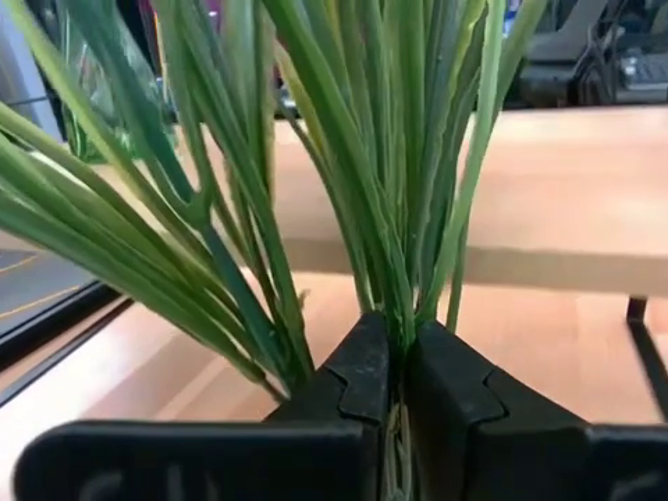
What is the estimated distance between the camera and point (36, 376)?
0.32m

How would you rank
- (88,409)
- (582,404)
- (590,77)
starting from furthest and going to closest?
(590,77) → (88,409) → (582,404)

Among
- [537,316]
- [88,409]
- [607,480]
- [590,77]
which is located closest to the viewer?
[607,480]

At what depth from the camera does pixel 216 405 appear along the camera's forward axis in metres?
0.28

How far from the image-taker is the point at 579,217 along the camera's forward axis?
12.7cm

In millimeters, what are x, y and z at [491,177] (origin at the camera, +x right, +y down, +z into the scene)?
(59, -27, 167)

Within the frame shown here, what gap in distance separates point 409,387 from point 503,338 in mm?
251

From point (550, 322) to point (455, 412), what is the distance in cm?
30.2

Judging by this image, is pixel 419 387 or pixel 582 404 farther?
pixel 582 404

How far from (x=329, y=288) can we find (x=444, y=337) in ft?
1.05

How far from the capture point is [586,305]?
1.118 ft

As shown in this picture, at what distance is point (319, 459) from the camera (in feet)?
0.12

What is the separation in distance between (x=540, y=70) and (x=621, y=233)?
50.7 centimetres

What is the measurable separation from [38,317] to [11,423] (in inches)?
4.24

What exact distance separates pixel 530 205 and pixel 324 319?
0.24m

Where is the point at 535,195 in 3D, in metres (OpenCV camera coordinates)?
(0.066, -0.018, 0.146)

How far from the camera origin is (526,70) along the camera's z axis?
547 mm

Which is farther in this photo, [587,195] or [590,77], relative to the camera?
[590,77]

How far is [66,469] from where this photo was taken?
37mm

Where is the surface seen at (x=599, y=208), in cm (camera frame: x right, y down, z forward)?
(7.9, -1.3, 13.2)

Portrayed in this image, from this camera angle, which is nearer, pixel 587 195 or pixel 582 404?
pixel 587 195

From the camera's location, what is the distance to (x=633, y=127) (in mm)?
219

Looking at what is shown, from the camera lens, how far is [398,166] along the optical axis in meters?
0.10
